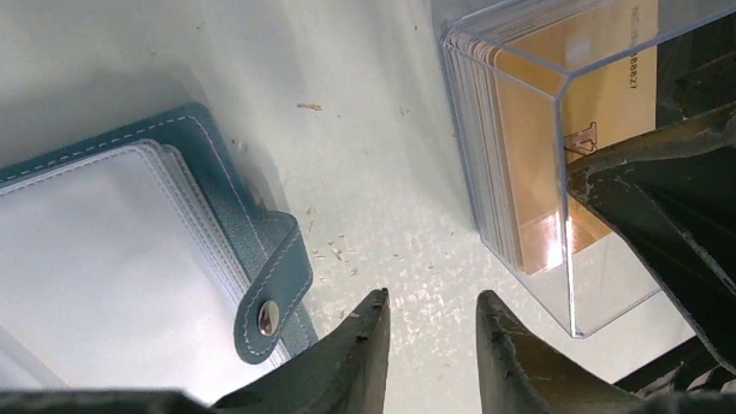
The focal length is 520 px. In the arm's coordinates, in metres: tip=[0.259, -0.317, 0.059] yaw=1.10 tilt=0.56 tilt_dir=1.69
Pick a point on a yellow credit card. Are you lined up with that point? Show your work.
Yellow credit card: at (605, 114)
Spot straight below the gripper: (369, 223)
Error right in the image ~ 0.069 m
Error up in the image ~ 0.040 m
Image right, in the arm's axes = (cos(yaw), sin(yaw)) = (cos(1.10), sin(1.10)) = (0.454, 0.891)
Image up, in the arm's axes = (-sin(yaw), cos(yaw)) = (-0.891, 0.454)
Move = error right * image right + error up * image up = 0.069 * (0.454, 0.891) + 0.040 * (-0.891, 0.454) = (-0.004, 0.080) m
New position = tip + move = (0.259, -0.317) + (-0.004, 0.080) = (0.255, -0.237) m
Distance to move = sqrt((-0.004)**2 + 0.080**2) = 0.080 m
Lined up (within 0.02 m)? 0.080 >= 0.02, so no
